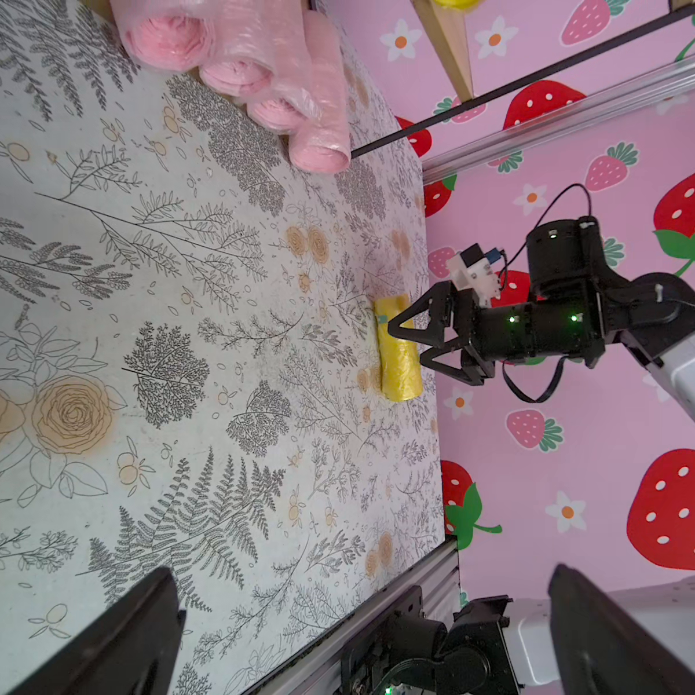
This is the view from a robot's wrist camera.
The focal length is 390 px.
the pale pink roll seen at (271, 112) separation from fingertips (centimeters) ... 36.7
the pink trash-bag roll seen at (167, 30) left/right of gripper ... left
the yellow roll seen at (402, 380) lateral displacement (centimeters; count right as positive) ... 4.2
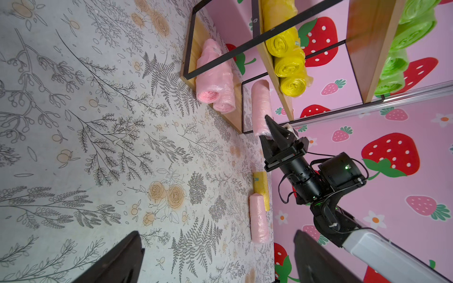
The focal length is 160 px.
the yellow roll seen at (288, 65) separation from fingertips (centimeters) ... 30.7
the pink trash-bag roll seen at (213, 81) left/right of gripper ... left
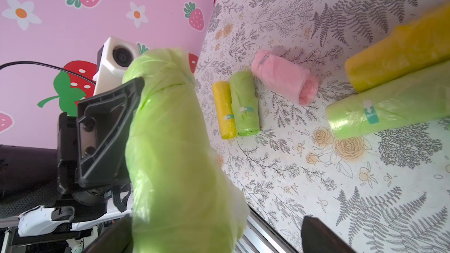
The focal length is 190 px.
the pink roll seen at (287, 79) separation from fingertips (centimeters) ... 28.1
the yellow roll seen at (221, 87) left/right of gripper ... right
